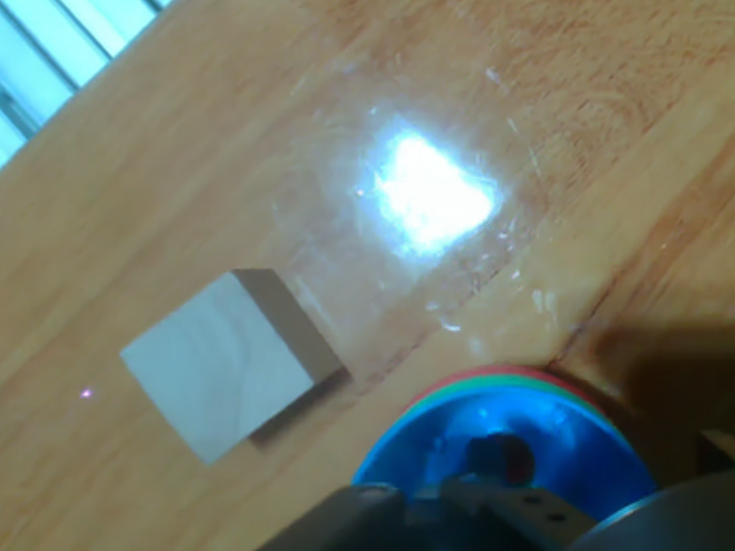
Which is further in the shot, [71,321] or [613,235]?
[71,321]

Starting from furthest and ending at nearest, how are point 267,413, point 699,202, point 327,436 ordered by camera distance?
1. point 327,436
2. point 699,202
3. point 267,413

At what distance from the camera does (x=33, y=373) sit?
1.193ft

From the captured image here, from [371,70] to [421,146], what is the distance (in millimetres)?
36

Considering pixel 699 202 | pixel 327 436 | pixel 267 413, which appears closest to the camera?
pixel 267 413

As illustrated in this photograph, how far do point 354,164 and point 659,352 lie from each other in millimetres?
139

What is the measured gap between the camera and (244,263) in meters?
0.350

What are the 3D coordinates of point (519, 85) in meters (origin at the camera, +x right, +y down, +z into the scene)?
(0.059, -0.074, 0.333)

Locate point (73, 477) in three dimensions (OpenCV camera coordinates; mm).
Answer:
(-116, 80, 361)

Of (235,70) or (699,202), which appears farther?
(235,70)

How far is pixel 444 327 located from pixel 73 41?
0.619 feet

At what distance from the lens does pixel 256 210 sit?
1.147ft

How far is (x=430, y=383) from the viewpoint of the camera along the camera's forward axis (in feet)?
1.113

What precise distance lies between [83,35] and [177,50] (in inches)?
1.57

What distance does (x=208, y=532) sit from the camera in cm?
35.3

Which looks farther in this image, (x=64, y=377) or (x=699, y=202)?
(x=64, y=377)

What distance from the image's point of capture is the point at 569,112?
330 millimetres

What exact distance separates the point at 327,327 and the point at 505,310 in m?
0.071

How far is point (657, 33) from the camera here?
1.064ft

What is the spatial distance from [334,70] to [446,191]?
0.214 ft

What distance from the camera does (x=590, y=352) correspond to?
0.329m

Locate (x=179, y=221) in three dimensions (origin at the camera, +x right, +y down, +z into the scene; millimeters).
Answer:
(-74, -22, 354)

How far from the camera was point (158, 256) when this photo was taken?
35.6 centimetres
